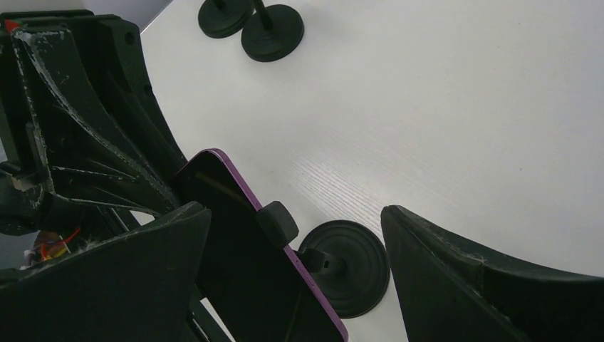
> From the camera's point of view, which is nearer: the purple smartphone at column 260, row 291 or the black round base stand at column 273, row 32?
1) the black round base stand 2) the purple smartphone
2
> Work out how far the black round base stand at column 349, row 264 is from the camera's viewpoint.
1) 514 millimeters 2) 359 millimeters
2
